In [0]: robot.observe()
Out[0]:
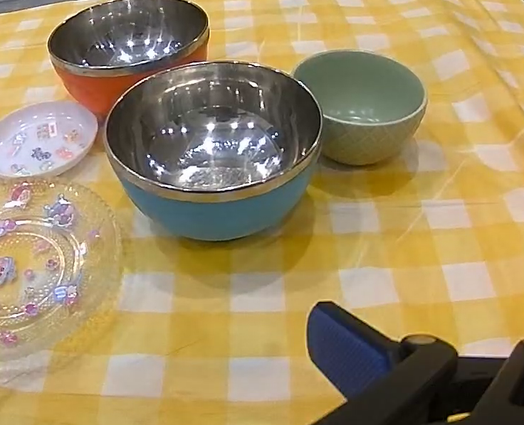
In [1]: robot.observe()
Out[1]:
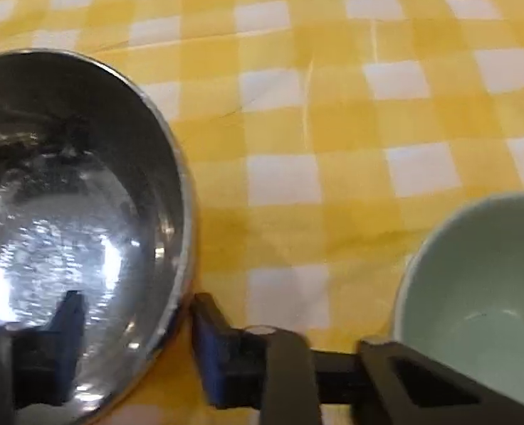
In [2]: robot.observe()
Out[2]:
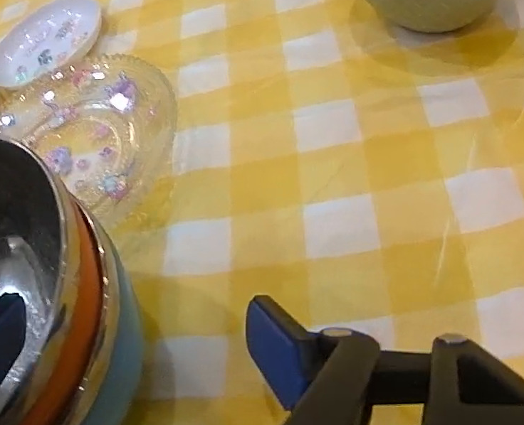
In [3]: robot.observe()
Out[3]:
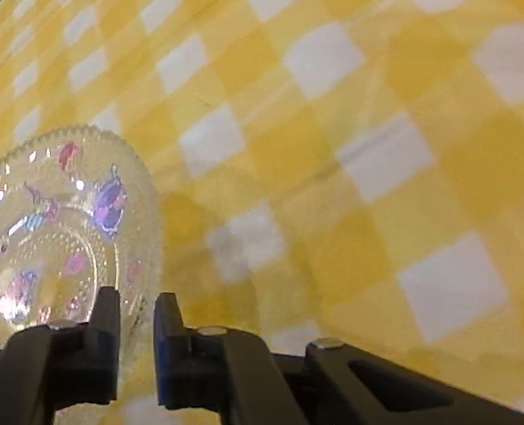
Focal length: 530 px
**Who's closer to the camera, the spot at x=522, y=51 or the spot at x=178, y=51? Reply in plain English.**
The spot at x=522, y=51 is closer.

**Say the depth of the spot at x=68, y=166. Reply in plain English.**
Depth: 19.6 centimetres.

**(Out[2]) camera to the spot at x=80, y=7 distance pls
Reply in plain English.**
37.2 centimetres.

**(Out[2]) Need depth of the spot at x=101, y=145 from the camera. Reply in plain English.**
Around 29.0 centimetres.

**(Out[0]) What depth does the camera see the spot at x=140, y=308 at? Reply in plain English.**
It's roughly 29.8 centimetres from the lens.

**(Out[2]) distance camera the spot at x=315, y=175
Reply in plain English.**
Close to 24.5 centimetres.

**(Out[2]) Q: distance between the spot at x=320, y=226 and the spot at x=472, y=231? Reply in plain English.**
Roughly 6.6 centimetres.

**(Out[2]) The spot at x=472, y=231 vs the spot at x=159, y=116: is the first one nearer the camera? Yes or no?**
Yes

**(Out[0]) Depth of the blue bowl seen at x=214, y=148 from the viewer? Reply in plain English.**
Looks like 33.5 centimetres.

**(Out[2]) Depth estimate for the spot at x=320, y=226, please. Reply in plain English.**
23.0 centimetres, roughly.

